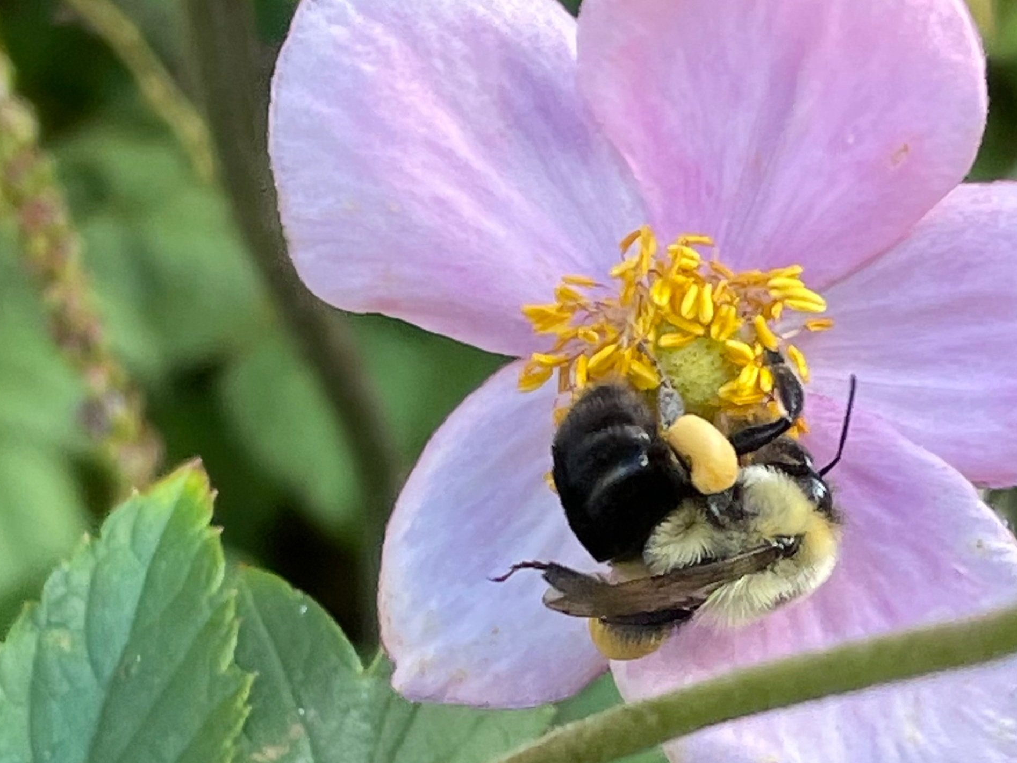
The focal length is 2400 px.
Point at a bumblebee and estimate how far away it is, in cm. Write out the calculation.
Location: (688, 516)
Edges: (502, 578), (830, 489)
Apparent size = √((830 - 502)² + (578 - 489)²) = 340 px
Physical size ≈ 1.7 cm
Distance from the camera = focal length · physical size / apparent size = 2400 · 1.7 / 340 = 12.0 cm
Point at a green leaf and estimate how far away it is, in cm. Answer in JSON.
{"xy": [371, 739], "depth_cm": 13.2}
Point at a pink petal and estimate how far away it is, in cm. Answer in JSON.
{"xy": [884, 731], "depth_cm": 12.5}
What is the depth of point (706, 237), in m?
0.131
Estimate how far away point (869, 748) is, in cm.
12.5
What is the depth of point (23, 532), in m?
0.184
